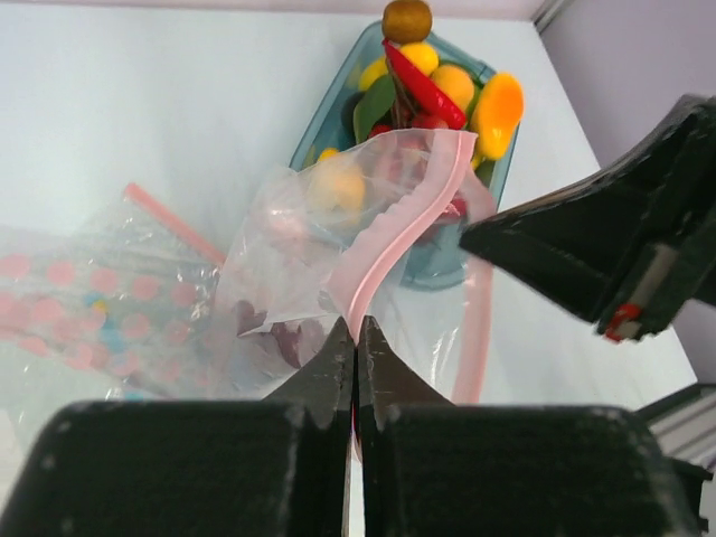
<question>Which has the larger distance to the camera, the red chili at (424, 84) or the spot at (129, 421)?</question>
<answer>The red chili at (424, 84)</answer>
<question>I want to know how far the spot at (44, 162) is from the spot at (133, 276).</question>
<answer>15.7 cm</answer>
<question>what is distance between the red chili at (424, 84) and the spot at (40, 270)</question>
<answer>46.7 cm</answer>
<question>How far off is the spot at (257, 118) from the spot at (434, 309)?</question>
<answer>33.6 cm</answer>
